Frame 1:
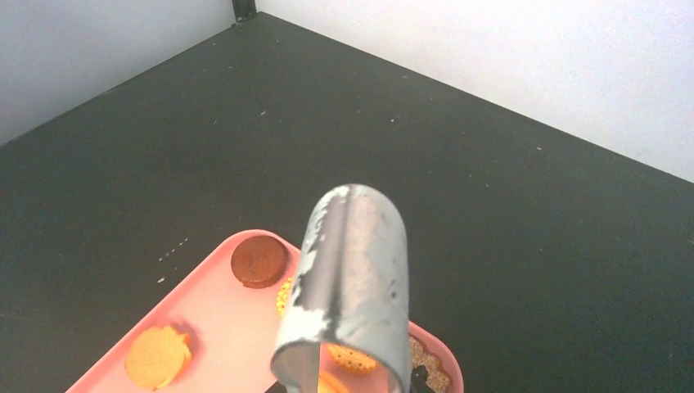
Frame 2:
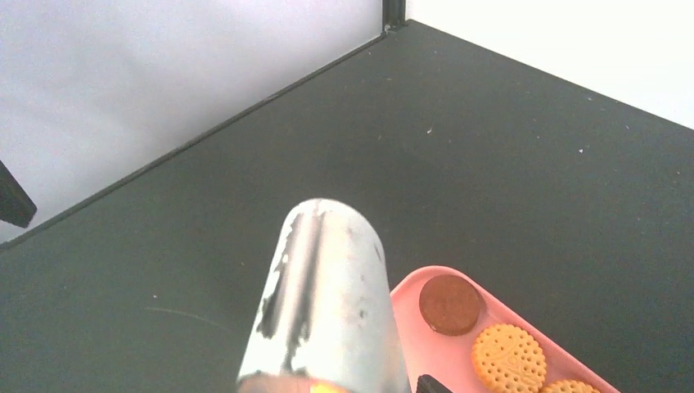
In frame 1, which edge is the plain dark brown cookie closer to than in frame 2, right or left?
left
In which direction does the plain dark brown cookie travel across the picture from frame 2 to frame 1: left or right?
left
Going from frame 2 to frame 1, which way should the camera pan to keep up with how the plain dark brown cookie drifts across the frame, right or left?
left
